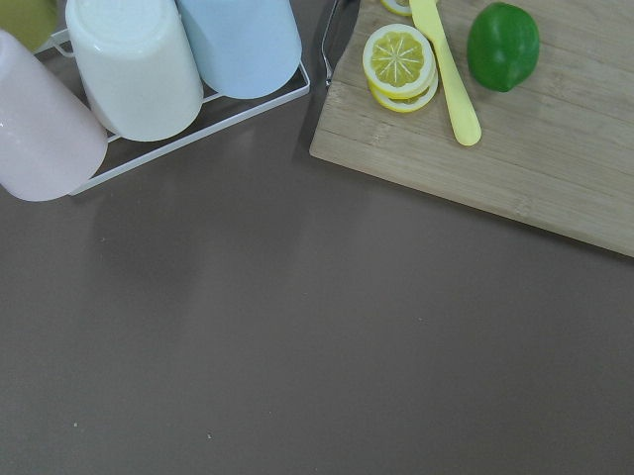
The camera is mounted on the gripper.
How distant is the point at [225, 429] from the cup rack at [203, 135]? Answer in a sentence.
The cup rack at [203, 135] and the point at [225, 429] sit about 9.8in from each other.
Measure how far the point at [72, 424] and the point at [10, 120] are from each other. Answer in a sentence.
The point at [72, 424] and the point at [10, 120] are 10.0in apart.
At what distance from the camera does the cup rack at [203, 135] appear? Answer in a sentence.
The distance between the camera and the cup rack at [203, 135] comes out to 15.5in.
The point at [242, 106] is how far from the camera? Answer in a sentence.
The depth of the point at [242, 106] is 15.6in.
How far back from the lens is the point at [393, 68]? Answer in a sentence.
Along the camera's viewing axis, the point at [393, 68] is 14.8in out.
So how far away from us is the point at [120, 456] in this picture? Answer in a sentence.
The distance between the camera and the point at [120, 456] comes out to 14.8in.
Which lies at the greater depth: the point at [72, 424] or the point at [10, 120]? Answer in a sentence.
Comparing how far the point at [72, 424] and the point at [10, 120] are from the camera, the farther is the point at [72, 424].
